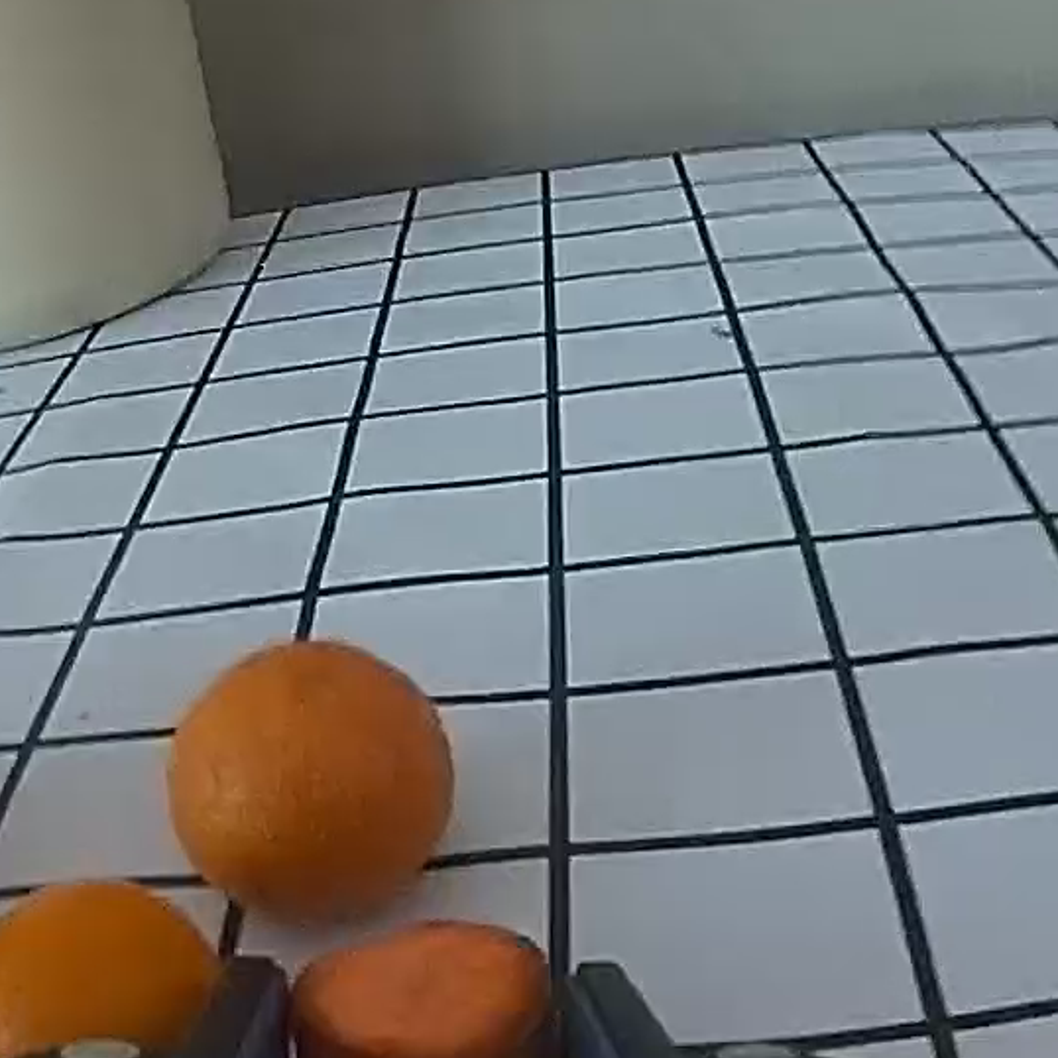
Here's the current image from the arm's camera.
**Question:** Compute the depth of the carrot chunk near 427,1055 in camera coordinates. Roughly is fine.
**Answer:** 14 centimeters

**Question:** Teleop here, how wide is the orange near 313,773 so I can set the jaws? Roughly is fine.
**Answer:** 4 centimeters

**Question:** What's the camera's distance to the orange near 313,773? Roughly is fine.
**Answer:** 19 centimeters

